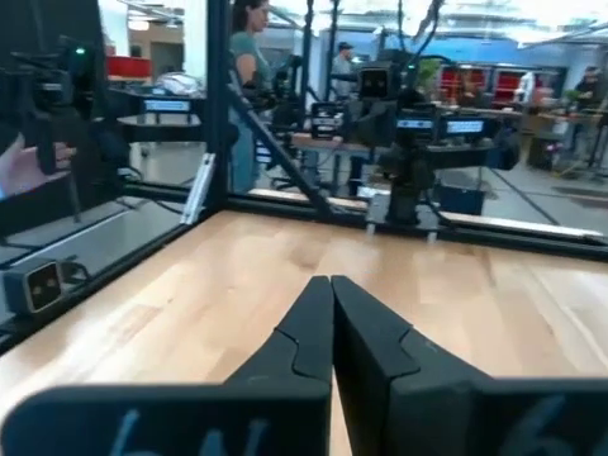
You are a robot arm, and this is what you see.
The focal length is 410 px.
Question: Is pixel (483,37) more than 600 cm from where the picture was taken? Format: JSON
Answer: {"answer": false}

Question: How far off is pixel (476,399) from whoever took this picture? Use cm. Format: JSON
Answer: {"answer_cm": 4.1}

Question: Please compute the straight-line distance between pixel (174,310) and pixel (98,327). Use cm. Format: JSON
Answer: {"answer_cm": 7.8}

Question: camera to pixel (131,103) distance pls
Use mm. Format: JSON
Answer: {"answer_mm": 832}

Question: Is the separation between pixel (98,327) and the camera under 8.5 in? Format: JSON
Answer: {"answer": false}

